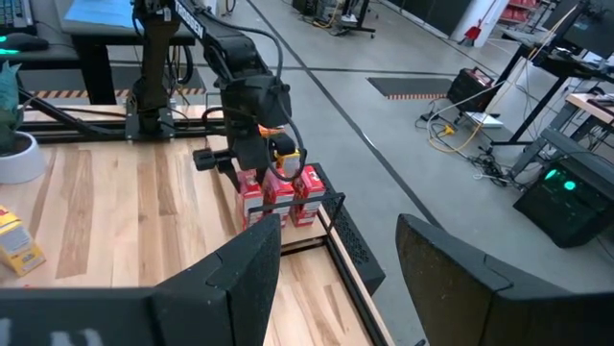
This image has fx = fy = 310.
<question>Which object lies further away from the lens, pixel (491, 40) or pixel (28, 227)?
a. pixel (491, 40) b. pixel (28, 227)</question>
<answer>a</answer>
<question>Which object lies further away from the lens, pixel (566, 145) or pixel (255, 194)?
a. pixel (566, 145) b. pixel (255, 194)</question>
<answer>a</answer>
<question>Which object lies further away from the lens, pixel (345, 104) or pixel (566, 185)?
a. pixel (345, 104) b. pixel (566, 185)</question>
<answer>a</answer>
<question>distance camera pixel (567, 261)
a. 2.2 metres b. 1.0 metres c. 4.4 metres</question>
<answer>a</answer>
